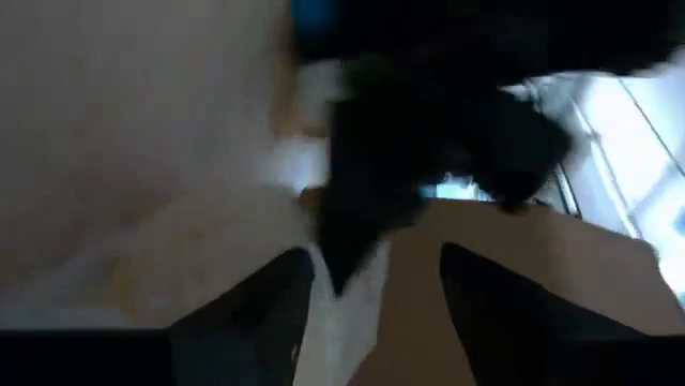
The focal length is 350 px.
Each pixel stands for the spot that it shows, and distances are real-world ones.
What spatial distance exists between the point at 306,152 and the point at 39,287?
0.334 m

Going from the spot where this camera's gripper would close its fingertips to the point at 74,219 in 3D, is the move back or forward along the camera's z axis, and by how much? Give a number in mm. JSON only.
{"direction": "forward", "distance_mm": 34}

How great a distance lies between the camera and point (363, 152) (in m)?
0.159

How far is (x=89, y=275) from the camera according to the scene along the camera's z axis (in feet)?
0.500

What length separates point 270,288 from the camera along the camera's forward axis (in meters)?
0.070

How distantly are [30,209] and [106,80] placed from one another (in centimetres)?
6.5

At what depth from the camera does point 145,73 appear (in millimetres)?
180

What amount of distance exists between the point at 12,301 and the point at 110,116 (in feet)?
0.274

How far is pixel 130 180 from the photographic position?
0.174 metres

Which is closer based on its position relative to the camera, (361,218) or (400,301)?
(361,218)

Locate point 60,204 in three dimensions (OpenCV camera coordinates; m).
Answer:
(-0.113, 0.004, 0.137)

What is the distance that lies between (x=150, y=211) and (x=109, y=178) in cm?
3.3

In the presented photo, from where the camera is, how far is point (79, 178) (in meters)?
0.145

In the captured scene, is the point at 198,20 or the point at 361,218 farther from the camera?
the point at 198,20

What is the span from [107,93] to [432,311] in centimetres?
29.7

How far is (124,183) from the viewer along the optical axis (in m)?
0.171

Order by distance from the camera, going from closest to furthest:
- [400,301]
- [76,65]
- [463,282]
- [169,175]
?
[463,282] → [76,65] → [169,175] → [400,301]

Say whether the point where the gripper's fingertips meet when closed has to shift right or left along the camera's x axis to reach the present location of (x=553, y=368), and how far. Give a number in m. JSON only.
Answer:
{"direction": "right", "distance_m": 0.025}

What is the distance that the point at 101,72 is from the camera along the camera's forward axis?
153mm

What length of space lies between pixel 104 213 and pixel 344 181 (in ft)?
0.367

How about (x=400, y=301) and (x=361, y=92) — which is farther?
(x=400, y=301)

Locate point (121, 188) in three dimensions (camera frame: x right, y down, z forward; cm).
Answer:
(-10.9, -0.3, 16.8)

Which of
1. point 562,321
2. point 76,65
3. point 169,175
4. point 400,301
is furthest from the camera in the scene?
point 400,301

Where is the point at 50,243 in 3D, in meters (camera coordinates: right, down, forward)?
(-0.114, 0.019, 0.134)

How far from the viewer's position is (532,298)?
68 millimetres

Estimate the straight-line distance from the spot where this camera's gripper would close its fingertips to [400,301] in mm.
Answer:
241

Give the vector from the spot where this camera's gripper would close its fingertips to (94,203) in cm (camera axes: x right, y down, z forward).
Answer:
(-12.2, -1.5, 4.4)
